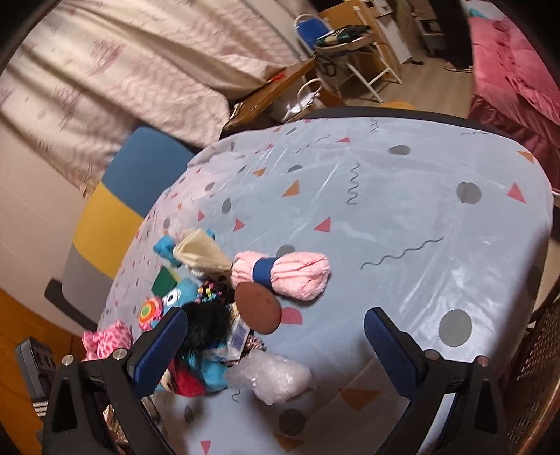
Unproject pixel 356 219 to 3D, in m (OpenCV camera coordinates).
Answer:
(0.093, -0.028, 0.232)

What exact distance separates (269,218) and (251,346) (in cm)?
19.1

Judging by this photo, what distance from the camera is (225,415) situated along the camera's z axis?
7.78 inches

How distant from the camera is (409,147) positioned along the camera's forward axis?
223 millimetres

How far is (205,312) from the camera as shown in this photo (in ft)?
0.684

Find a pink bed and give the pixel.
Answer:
(518, 70)

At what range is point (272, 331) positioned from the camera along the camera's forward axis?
22.7cm

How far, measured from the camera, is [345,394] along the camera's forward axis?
0.144m

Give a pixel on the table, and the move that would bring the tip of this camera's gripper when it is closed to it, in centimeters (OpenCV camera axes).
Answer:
[403, 217], offset (13.2, -6.5, 6.5)

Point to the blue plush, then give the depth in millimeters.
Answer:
(182,292), 306 millimeters

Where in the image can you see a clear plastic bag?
(273, 376)

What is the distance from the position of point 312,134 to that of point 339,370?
1.298ft

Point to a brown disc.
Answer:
(257,308)

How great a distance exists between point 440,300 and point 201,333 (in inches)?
8.67

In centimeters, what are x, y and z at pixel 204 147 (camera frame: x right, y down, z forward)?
(-32.2, -44.9, 88.0)

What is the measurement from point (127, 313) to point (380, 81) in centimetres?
215.0

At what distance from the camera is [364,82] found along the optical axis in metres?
1.049

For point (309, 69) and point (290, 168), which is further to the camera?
point (309, 69)

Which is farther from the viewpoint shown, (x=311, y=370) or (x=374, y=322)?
(x=311, y=370)

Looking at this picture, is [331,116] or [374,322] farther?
[331,116]

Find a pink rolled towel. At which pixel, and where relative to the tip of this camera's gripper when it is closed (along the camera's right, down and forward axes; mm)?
[291, 273], offset (14, -9, 77)

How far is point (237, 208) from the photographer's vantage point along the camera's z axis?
38.5 cm

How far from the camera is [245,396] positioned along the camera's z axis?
0.200 meters
